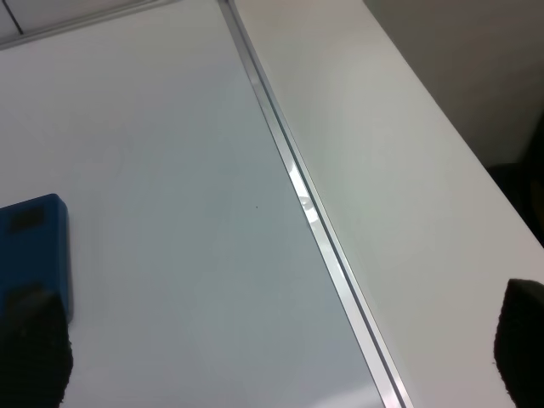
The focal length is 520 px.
The point at (385,94) is how far from the eraser at (33,246)? A rough figure will do.
Answer:
I get 348 mm.
Is the eraser at (33,246) less than 740 mm out from the lens?
Answer:
Yes
Of the point at (528,92) and the point at (206,121), which lies nearer to the camera?
Answer:
The point at (206,121).
At what distance from the camera does the point at (82,387) appear? A rough figure will do.
Answer:
Its depth is about 356 mm.
Camera-to-point at (76,144) range? A rough figure will do.
Answer:
Close to 505 mm.
Of the two, the point at (314,54) and the point at (251,170), which is closest to the camera?
Answer:
It's the point at (251,170).
how far between the point at (528,92) and the point at (82,387)
A rough figure will do.
Answer:
About 918 mm.
How far from the camera would you say the point at (385,94) is? A rough figure will do.
Answer:
About 518 mm from the camera.
